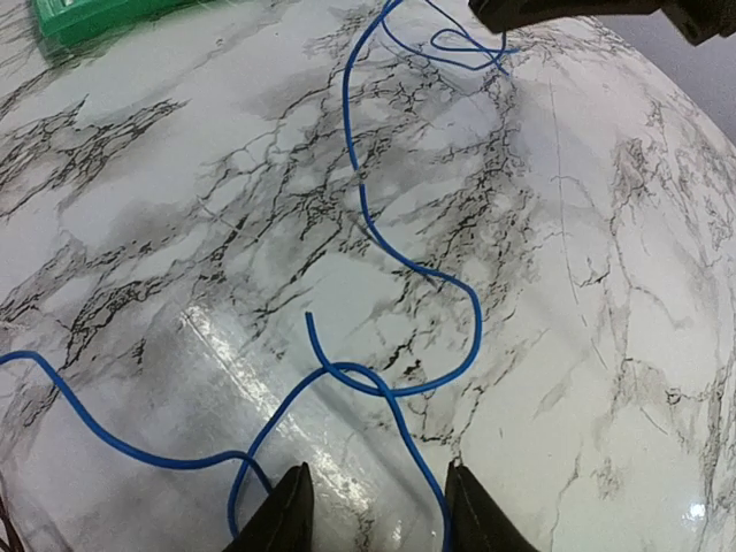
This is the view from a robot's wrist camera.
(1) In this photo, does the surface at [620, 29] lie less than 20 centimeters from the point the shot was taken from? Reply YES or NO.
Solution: NO
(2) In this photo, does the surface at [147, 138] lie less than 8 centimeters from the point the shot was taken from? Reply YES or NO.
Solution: NO
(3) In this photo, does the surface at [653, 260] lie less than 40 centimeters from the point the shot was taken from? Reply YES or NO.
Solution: YES
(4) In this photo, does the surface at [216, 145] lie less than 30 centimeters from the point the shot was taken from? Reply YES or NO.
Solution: YES
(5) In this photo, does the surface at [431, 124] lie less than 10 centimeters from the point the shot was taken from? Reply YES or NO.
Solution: NO
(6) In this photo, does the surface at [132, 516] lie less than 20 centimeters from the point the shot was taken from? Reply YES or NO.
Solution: YES
